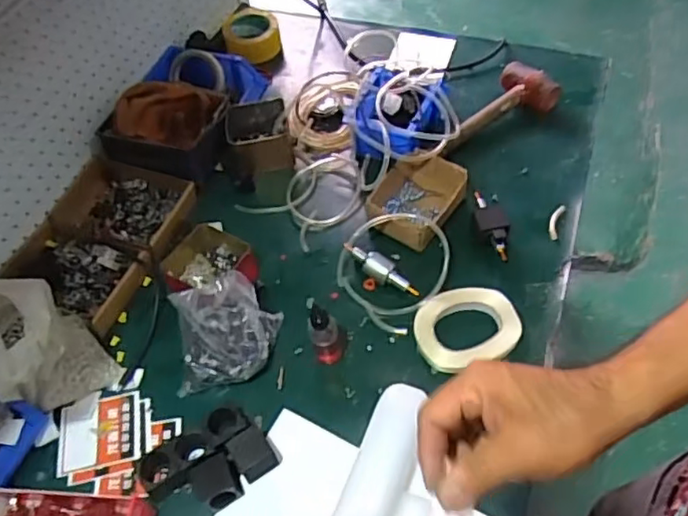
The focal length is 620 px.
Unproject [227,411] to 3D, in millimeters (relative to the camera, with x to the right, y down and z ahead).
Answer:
(-137, 181, 732)

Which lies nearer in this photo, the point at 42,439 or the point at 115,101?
the point at 42,439

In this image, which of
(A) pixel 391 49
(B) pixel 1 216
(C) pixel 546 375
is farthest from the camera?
(A) pixel 391 49

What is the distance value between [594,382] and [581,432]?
0.031m

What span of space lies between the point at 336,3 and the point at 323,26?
136.5cm

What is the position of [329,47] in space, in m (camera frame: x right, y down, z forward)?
(-0.027, -0.404, 1.186)

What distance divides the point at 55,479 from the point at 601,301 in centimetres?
138.4

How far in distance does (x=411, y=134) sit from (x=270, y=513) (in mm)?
560

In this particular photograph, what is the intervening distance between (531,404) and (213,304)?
0.488 meters

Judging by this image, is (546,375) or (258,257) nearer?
(546,375)

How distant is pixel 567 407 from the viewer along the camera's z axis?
37.4 cm

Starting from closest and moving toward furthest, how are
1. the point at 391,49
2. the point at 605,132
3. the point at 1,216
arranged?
the point at 1,216, the point at 391,49, the point at 605,132

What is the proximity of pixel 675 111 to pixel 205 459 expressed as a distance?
2.133 m

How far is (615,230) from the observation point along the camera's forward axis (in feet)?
5.983

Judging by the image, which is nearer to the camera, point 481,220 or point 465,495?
point 465,495

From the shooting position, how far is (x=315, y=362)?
0.799 m

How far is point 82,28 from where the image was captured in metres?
0.890

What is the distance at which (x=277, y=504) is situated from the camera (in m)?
0.699

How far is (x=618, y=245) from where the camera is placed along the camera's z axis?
5.863 ft

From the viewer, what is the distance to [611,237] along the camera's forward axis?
180.6 cm

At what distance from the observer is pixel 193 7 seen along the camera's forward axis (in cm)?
112.0

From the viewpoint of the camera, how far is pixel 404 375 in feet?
2.538

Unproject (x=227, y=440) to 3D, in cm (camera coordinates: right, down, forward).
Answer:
(-13.2, 20.7, 70.6)
